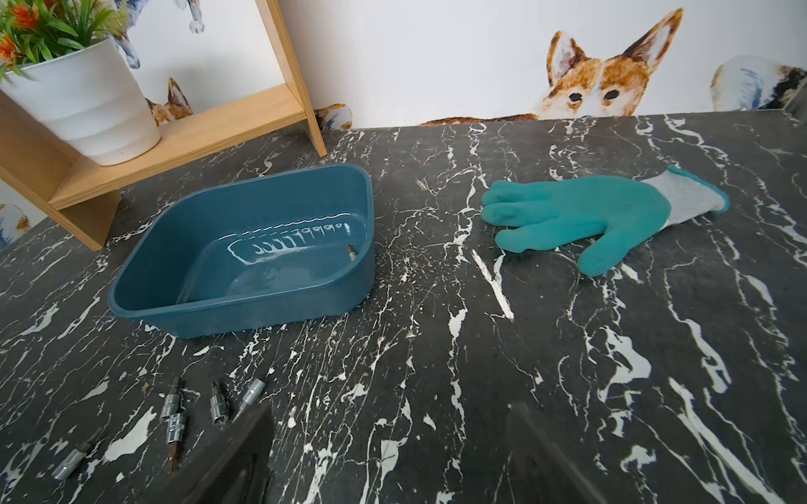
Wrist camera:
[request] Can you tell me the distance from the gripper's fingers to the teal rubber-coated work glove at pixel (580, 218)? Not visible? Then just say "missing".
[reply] About 27.7 centimeters from the teal rubber-coated work glove at pixel (580, 218).
